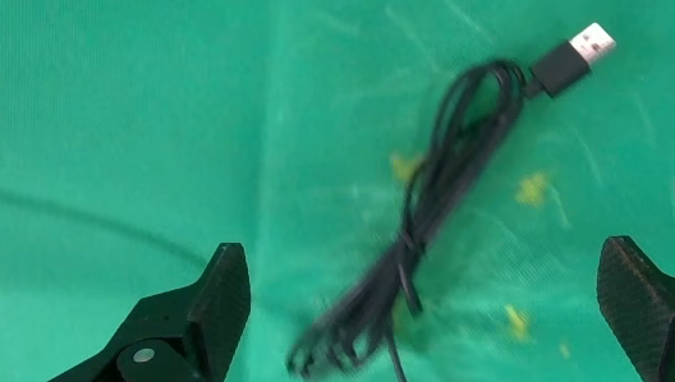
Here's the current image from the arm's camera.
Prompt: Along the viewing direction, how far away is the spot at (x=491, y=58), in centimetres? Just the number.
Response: 22.7

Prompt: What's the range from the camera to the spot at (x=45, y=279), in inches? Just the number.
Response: 8.5

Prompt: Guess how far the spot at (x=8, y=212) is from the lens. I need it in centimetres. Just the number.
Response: 21.2

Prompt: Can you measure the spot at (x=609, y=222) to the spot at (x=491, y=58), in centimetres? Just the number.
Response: 9.1

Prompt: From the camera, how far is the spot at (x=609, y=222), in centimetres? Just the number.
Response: 23.9

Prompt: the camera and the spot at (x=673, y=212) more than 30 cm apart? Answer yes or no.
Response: No.

